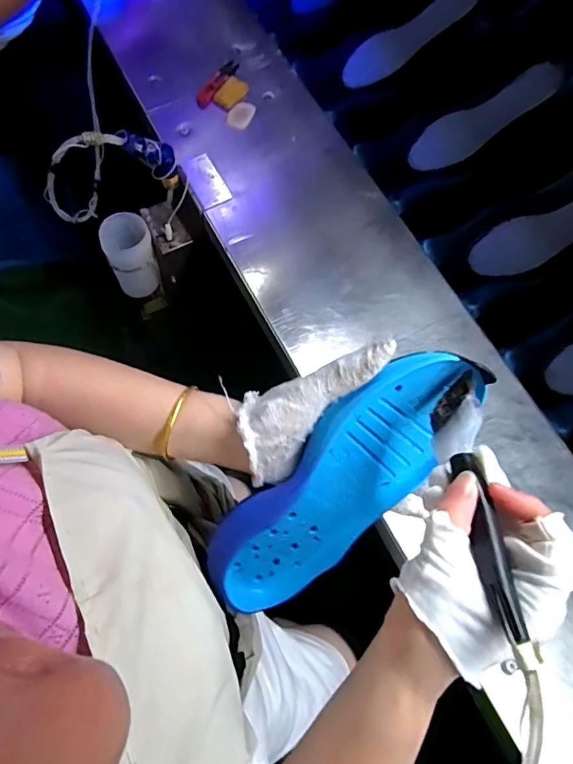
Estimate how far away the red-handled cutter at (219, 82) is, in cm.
75.6
